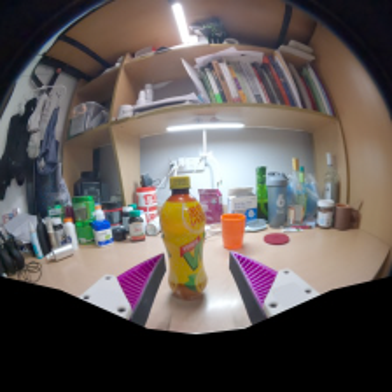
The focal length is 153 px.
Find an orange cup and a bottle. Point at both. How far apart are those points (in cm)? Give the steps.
Orange cup: pixel (233, 228), depth ≈ 40.9 cm
Bottle: pixel (182, 236), depth ≈ 19.8 cm
Gap in the image plane ≈ 12.6 cm
Depth gap = 40.9 − 19.8 = 21.1 cm
Straight-line distance = √(gap in the image plane² + depth gap²) = √(12.6² + 21.1²) = 24.6 cm
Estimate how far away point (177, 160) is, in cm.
79.6
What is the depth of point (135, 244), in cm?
48.1
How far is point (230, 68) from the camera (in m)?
0.448
